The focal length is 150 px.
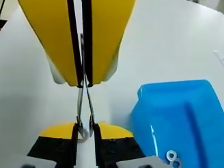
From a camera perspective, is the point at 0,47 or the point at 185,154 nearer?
the point at 185,154

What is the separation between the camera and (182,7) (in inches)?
20.70

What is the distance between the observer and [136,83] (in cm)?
22.7

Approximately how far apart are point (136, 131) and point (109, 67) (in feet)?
0.44

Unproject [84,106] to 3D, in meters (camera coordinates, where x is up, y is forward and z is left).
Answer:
(-0.030, 0.189, 0.035)

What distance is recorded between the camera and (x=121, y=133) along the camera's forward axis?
92 mm

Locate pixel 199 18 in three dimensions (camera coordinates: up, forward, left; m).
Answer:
(0.247, 0.485, -0.381)

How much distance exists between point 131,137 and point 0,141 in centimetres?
15.6

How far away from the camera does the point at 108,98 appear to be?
0.20 metres

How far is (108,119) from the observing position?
0.18 metres

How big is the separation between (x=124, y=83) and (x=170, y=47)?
0.534 feet

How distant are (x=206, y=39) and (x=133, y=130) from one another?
388mm

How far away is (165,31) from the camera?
0.35 m

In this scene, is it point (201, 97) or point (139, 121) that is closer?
point (139, 121)

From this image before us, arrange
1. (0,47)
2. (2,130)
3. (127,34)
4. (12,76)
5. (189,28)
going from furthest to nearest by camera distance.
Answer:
(189,28)
(127,34)
(0,47)
(12,76)
(2,130)

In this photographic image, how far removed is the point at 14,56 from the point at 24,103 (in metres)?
0.10

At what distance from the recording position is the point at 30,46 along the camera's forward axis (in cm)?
23.5

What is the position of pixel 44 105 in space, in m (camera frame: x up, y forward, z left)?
(-0.031, 0.176, 0.087)

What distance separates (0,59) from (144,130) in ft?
0.84

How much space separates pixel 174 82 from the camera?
168 millimetres

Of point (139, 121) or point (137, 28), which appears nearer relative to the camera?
point (139, 121)

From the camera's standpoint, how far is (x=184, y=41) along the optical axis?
337 mm

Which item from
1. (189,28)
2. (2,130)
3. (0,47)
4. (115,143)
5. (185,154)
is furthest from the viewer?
(189,28)
